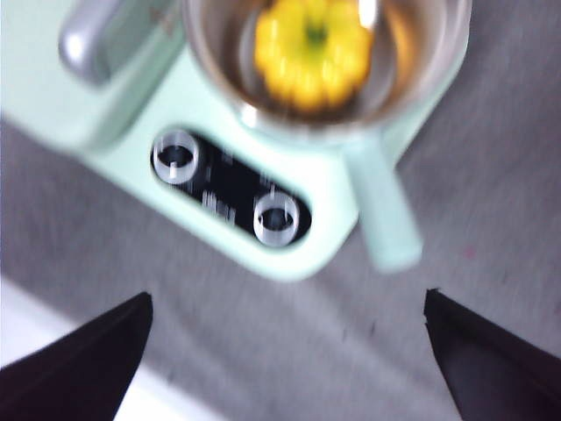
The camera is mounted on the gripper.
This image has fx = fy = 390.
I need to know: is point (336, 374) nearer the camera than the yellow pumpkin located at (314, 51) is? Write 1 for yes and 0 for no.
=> 0
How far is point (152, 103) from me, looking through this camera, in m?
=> 0.301 metres.
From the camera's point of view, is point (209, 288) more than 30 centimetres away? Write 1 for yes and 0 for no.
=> 1
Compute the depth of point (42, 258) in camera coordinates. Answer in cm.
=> 35.8 centimetres.
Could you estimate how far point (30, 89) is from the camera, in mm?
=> 270 millimetres.
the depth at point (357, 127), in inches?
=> 8.3 inches.
